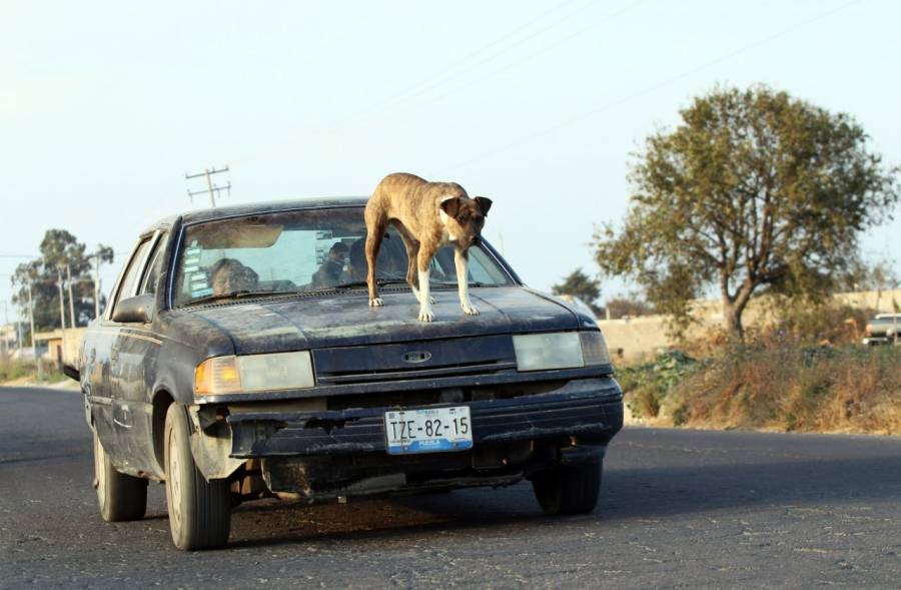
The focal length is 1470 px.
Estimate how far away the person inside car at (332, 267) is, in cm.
776.2
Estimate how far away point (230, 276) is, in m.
7.555
